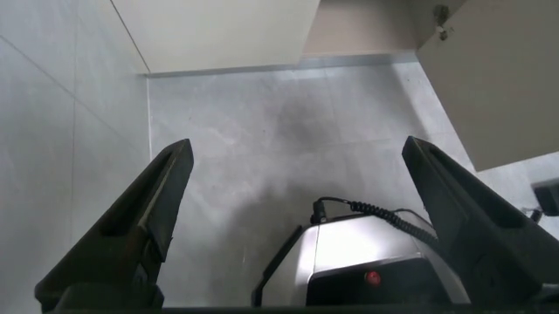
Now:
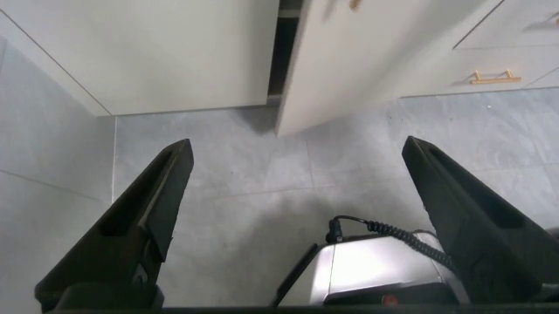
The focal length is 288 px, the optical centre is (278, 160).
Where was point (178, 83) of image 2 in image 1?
[224, 37]
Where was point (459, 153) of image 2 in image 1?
hidden
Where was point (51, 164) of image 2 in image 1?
[110, 112]
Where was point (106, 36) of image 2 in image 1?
out of view
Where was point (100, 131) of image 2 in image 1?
[140, 88]
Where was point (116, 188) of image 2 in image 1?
[153, 146]
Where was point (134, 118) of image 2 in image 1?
[165, 79]
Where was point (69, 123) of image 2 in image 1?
[119, 75]
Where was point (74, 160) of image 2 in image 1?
[125, 112]
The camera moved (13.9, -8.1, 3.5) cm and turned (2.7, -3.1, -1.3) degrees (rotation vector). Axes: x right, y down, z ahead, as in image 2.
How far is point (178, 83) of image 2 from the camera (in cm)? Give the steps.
In image 1: (224, 37)
Lens distortion: small
Corrected for the turn = (224, 37) rotated by (-2.7, 3.1, 1.3) degrees = (243, 53)
Shift in x = 243 - 178 = 65 px
Pixels from centre = 243 - 278 = -35 px
Depth = (focal length × move right - pixels from centre × move ahead) / shift = (288 × 13.9 - (-35) × 3.5) / 65 = (4003.2 - (-122.5)) / 65 = 4125.7 / 65 = 63.5 cm
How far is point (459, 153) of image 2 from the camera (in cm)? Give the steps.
In image 1: hidden, so can't triangulate
Estimated depth ≈ 93.1 cm
